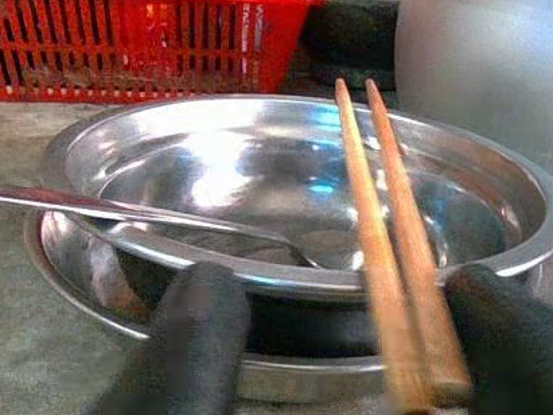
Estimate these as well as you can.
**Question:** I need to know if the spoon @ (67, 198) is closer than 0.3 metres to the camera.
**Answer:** Yes

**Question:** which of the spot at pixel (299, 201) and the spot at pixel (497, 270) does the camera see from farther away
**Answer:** The spot at pixel (299, 201)

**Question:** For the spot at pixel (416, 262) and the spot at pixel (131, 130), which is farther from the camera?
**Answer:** The spot at pixel (131, 130)

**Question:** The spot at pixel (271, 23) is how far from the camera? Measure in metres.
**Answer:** Approx. 0.402 metres

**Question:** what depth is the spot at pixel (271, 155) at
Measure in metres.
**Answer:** Approx. 0.238 metres

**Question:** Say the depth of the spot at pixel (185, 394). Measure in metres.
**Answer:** Approx. 0.064 metres

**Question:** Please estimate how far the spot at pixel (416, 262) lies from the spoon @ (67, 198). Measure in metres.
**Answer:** Approx. 0.094 metres

